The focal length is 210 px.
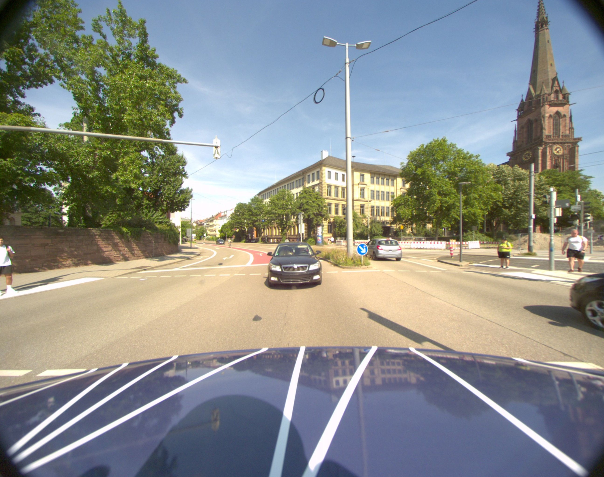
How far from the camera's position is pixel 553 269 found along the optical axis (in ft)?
35.7

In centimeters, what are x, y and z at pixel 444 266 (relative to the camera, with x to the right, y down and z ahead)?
(818, 147, 1229)

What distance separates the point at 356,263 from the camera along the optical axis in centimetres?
1088

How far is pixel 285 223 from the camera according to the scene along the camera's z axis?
54.4m

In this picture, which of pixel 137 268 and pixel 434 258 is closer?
pixel 137 268

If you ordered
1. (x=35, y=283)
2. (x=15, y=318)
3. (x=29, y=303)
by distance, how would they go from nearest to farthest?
(x=15, y=318) < (x=29, y=303) < (x=35, y=283)

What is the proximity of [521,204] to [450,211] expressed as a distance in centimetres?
1073

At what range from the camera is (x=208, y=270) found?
40.8ft

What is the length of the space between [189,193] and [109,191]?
18187 millimetres

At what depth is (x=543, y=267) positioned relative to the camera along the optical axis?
11.4m

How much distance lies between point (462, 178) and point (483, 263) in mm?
31388

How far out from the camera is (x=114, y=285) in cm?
885

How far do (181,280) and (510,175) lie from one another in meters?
55.8

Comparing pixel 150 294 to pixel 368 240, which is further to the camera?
pixel 368 240

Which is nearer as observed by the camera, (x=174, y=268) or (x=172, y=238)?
(x=174, y=268)

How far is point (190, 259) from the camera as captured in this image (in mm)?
19890

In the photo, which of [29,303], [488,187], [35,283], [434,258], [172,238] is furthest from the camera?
[488,187]

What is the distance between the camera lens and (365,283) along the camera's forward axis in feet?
24.9

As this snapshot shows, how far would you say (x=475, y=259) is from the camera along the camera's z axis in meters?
15.7

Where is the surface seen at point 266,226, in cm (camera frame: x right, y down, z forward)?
(-1151, -436, 6704)

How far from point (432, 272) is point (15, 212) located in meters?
19.7

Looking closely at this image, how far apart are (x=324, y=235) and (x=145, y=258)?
127ft

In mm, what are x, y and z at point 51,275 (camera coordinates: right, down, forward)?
(-12650, 1740, 10678)
